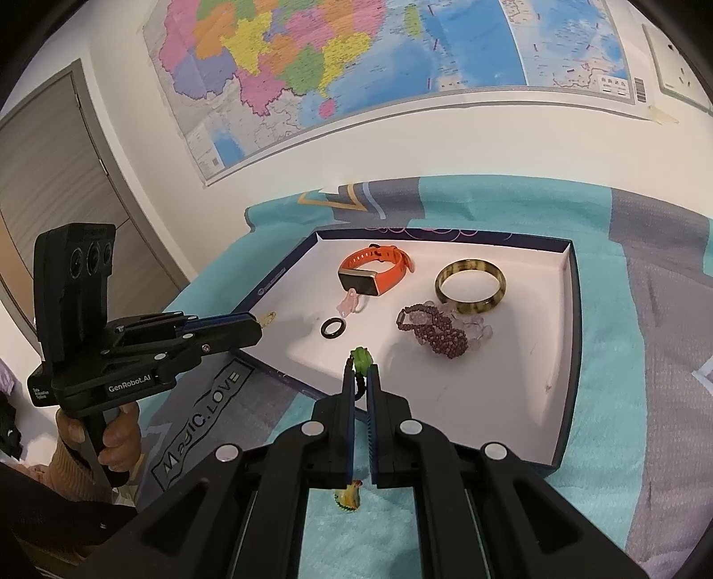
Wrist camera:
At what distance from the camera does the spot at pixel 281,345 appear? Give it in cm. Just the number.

25.1

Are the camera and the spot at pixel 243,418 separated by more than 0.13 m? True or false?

true

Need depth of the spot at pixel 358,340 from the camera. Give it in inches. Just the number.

8.8

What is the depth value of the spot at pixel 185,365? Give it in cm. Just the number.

13.0

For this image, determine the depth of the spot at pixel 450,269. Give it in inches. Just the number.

9.3

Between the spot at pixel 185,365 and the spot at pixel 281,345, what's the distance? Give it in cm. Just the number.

12.4

